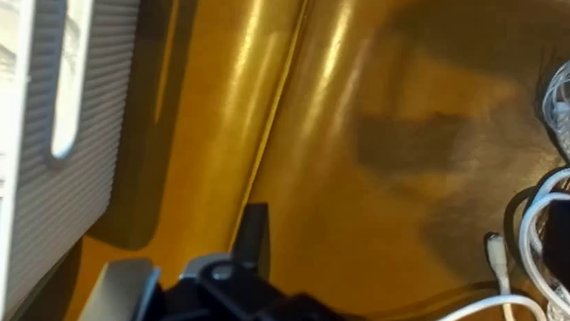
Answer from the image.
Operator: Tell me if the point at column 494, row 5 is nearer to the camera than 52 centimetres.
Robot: Yes
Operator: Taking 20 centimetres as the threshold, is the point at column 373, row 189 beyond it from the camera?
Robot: Yes
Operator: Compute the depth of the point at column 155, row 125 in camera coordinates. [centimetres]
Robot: 38.2 centimetres
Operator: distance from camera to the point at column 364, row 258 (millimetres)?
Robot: 385 millimetres
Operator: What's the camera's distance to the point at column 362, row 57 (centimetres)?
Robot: 35.0 centimetres
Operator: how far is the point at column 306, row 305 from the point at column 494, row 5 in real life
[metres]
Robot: 0.306 metres
